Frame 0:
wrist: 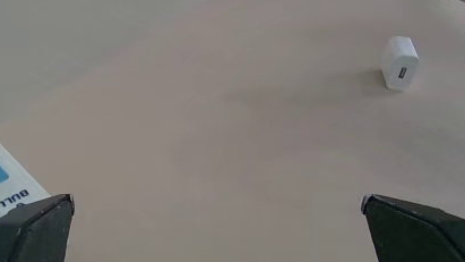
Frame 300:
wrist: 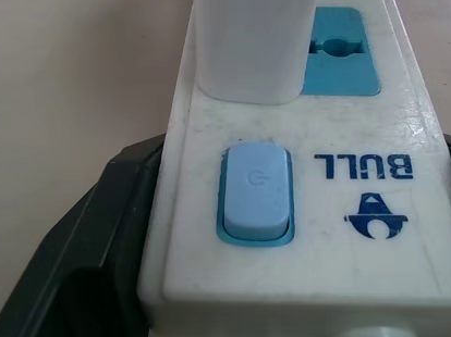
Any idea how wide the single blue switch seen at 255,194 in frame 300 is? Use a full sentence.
The width across the single blue switch seen at 255,194 in frame 300 works out to 1.3 cm.

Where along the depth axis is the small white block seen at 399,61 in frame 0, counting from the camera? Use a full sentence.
The estimated depth of the small white block seen at 399,61 in frame 0 from the camera is 43.2 cm.

